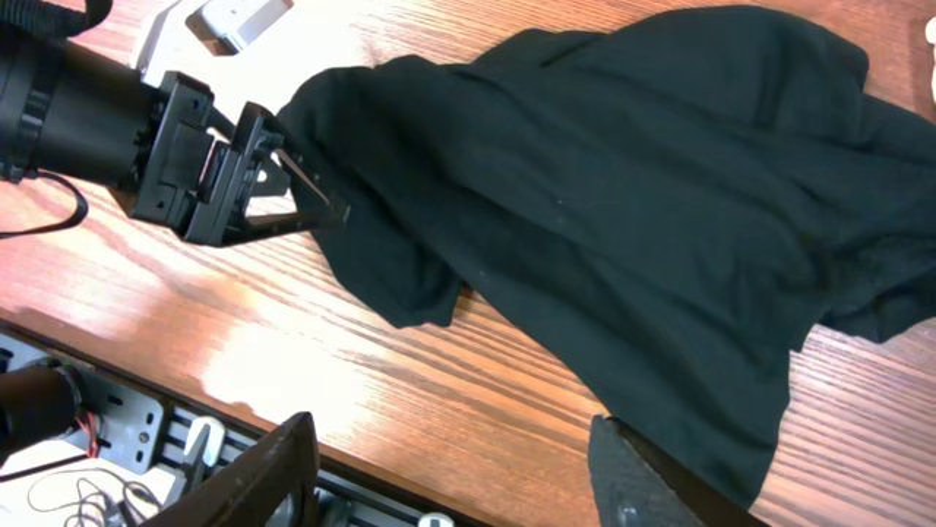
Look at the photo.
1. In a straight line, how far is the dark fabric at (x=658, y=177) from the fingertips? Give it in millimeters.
The gap is 260 mm.
